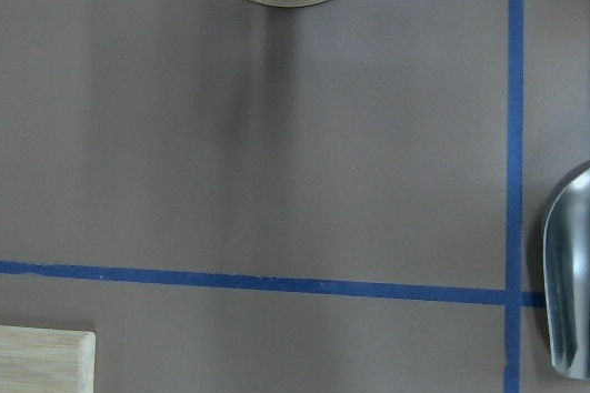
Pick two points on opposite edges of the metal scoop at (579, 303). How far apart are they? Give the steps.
Real span ≈ 13.4 cm
Endpoints: (579, 167), (579, 378)
Span in pixels = 378 - 167 = 211 px
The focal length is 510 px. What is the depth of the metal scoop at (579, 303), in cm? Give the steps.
Depth = focal length * real span / span in pixels = 510 * 13.4 / 211 = 32.4 cm
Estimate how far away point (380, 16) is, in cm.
36.6
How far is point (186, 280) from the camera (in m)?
0.373
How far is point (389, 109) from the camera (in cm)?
36.1
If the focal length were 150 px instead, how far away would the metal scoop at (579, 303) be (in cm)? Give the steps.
Depth = focal length * real span / span in pixels = 150 * 13.4 / 211 = 9.5 cm
